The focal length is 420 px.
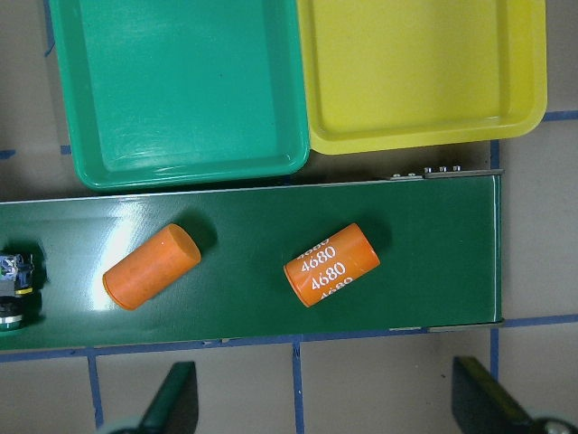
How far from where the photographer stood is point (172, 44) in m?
0.45

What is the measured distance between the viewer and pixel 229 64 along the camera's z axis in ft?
1.50

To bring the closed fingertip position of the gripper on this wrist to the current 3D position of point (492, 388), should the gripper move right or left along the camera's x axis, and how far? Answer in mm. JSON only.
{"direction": "right", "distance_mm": 47}

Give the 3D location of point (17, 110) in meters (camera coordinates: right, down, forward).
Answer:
(-0.309, -0.115, 0.464)

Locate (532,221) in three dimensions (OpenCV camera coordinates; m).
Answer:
(0.279, 0.009, 0.488)

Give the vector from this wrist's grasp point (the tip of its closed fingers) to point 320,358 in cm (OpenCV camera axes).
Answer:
(2.0, 11.4, 34.3)

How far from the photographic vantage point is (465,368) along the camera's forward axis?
0.14 meters

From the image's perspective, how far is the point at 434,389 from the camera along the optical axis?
510 millimetres

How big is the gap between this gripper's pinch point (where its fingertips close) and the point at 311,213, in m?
0.27

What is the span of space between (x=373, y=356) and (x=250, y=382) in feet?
0.50

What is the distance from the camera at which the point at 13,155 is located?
47.0 centimetres

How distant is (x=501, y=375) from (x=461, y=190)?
10.12 inches

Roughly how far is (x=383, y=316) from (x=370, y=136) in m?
0.19

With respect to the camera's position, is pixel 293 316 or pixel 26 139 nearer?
pixel 293 316

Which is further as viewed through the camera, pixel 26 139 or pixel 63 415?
pixel 63 415

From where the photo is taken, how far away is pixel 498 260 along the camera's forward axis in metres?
0.42

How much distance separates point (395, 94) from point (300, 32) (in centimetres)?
12.4

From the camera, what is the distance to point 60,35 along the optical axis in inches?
17.00

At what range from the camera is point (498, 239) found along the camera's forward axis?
1.386ft

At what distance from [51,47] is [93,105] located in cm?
7.8

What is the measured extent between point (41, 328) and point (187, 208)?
0.658ft

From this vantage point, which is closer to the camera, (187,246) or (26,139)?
(187,246)

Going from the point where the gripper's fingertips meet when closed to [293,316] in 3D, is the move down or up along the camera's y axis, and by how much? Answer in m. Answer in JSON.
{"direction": "down", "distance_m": 0.046}

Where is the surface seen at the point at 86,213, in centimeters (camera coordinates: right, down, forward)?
(-20.8, 0.0, 41.7)

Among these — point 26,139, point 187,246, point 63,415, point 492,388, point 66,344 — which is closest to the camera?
point 492,388

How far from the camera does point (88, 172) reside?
1.482ft

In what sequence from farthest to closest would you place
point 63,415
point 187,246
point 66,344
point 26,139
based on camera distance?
point 63,415 → point 26,139 → point 66,344 → point 187,246
